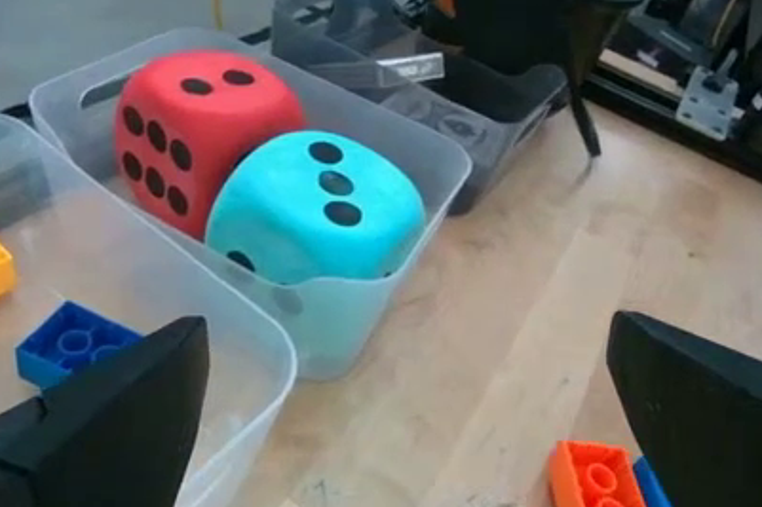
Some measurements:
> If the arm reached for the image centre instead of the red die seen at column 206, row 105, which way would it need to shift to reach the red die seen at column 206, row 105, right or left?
Left
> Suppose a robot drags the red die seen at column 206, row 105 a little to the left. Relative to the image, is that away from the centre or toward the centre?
Away from the centre
